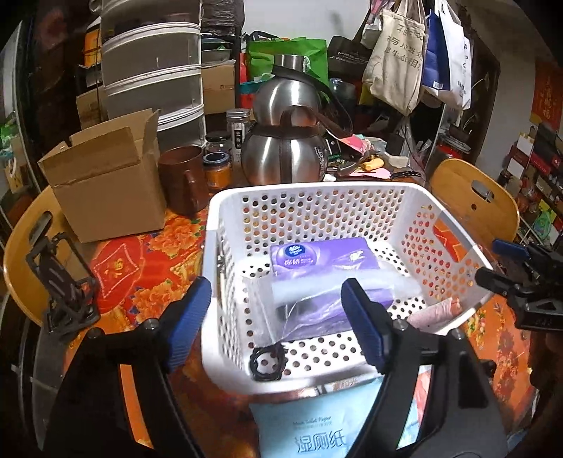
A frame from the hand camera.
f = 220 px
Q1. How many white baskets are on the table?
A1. There is one white basket.

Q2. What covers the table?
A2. An orange floral covering is on the table.

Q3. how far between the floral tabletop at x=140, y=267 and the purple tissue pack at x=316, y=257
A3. 271 mm

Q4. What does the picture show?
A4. A robot gripper reaches toward a white perforated basket holding a purple pack, on a cluttered table with a cardboard box, metal flasks and a blue pack.

